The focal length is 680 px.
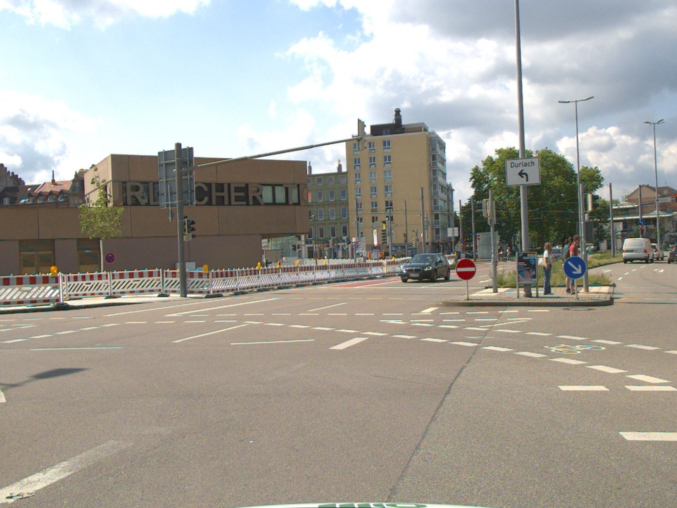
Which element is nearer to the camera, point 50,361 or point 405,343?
point 50,361

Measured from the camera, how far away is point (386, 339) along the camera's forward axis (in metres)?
12.0

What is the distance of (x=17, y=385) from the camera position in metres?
8.21

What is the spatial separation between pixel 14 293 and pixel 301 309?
574 inches

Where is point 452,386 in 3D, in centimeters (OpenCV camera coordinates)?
(128, 142, 770)

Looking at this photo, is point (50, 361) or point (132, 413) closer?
point (132, 413)

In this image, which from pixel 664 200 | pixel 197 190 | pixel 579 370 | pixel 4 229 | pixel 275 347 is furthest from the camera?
pixel 664 200

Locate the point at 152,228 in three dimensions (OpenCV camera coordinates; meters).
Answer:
(-11.20, -1.44, 41.03)

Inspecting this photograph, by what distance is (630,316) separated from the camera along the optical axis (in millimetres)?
14996

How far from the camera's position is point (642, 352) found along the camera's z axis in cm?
981

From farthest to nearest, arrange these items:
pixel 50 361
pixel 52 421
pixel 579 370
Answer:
1. pixel 50 361
2. pixel 579 370
3. pixel 52 421

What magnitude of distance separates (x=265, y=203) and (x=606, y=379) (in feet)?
125

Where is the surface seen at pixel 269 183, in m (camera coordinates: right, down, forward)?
(-4.53, -4.45, 44.98)

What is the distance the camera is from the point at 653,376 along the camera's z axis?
804cm

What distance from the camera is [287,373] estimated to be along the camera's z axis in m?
8.74

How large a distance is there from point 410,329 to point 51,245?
30784 mm

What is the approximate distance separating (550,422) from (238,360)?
5048 millimetres

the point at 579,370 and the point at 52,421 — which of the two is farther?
the point at 579,370

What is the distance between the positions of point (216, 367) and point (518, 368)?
4005mm

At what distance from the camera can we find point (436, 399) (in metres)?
7.03

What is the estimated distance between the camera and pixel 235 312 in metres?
18.3

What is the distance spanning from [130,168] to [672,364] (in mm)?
36327

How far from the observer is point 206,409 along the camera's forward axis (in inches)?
267
